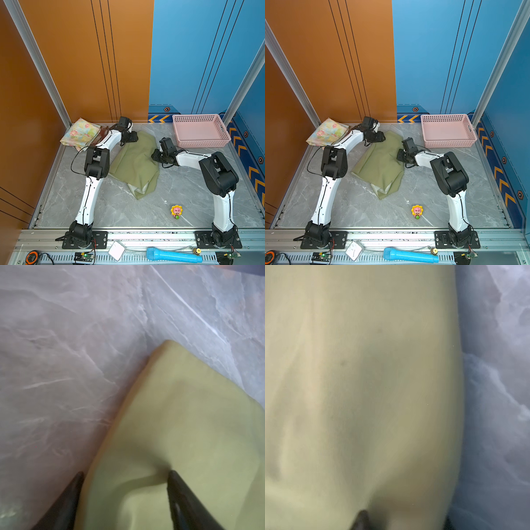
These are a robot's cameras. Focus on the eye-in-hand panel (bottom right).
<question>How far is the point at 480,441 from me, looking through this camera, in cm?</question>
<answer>9.7 cm.</answer>
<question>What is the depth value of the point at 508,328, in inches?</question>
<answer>3.6 in.</answer>
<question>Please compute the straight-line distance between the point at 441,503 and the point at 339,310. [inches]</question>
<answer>3.1 in.</answer>
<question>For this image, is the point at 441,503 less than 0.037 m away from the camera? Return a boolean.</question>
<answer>False</answer>
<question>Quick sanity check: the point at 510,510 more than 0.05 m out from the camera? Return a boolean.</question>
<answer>True</answer>
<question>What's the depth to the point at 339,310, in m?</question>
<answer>0.099 m.</answer>
